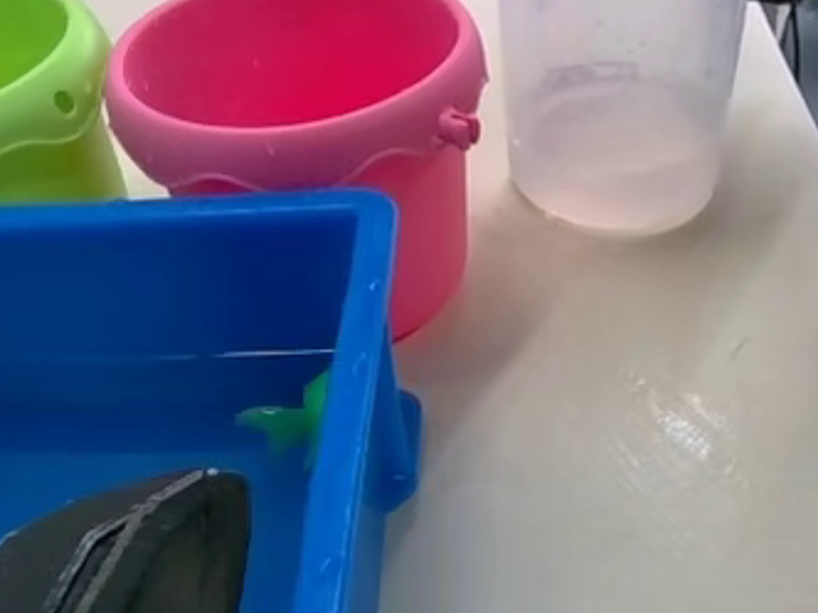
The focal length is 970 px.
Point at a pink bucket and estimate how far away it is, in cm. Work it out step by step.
Location: (306, 77)
Edges: (167, 2), (464, 192)
Size in pixels = √((464 − 167)² + (192 − 2)²) = 353 px
Real size ≈ 12.0 cm
Distance = focal length × real size ÷ size in pixels = 970 × 12.0 ÷ 353 = 33.0 cm
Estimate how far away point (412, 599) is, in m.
0.278
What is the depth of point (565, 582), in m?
0.281
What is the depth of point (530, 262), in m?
0.388
